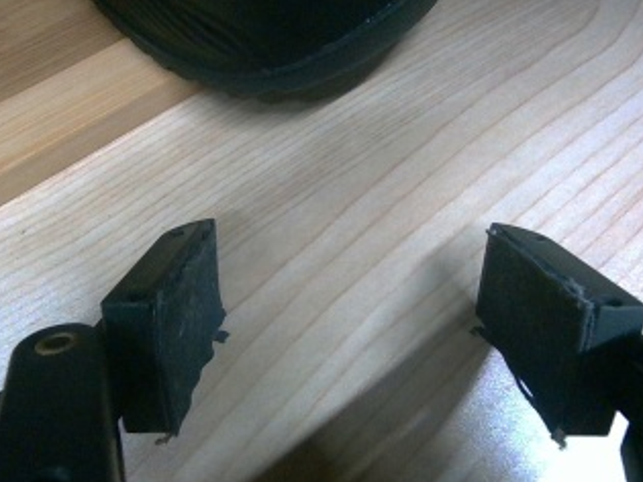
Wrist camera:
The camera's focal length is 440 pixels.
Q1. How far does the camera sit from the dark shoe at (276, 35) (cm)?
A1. 9.6 centimetres

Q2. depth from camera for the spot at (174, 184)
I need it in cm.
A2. 11.7 centimetres

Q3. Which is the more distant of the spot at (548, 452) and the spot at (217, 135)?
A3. the spot at (217, 135)

